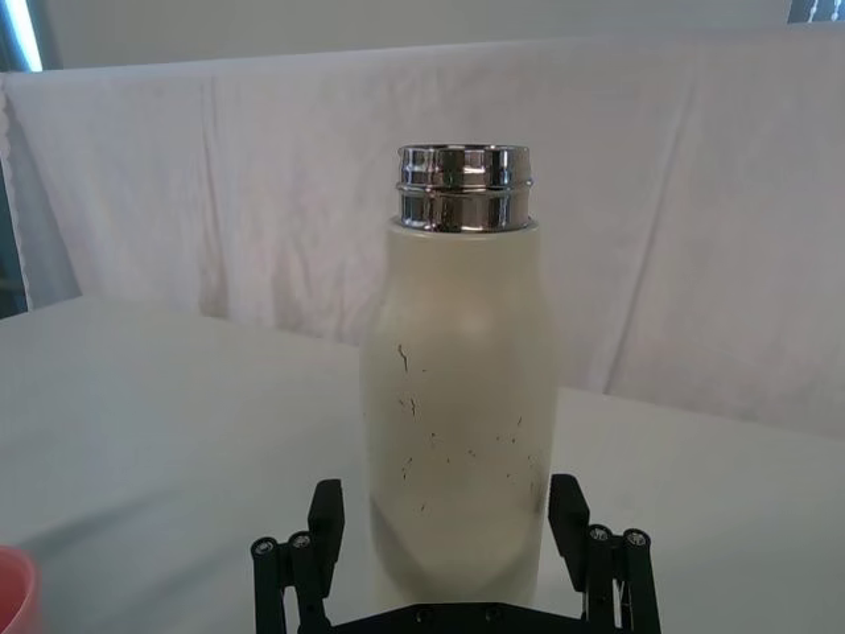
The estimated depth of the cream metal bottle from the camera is 14 centimetres.
